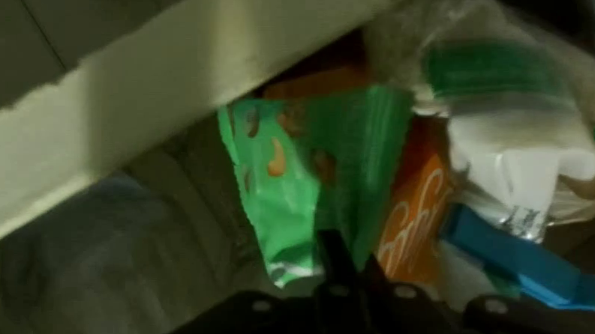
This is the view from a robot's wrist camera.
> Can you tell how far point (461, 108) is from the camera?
6.6 in
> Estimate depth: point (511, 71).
6.8 in
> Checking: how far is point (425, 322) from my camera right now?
4.5 in
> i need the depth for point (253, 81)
4.6 in
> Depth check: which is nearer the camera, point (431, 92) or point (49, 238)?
point (431, 92)
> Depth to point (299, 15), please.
4.6 in
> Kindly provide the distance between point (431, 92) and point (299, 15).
2.6 in
